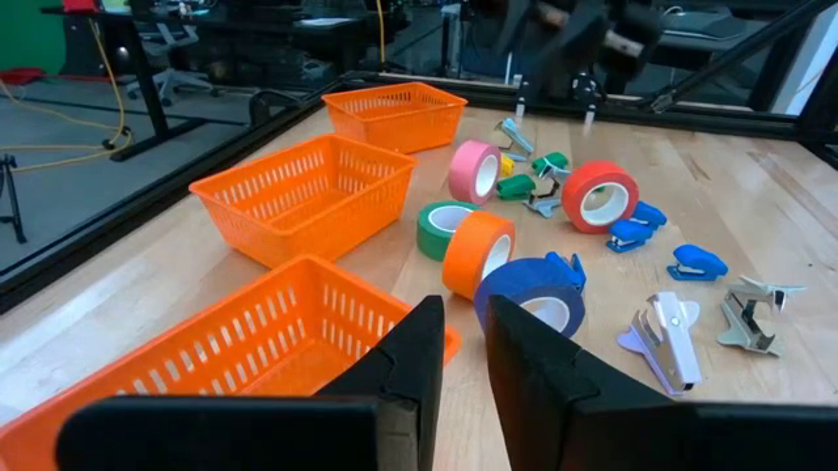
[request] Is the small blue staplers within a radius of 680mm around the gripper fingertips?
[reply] yes
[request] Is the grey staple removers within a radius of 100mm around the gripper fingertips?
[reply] no
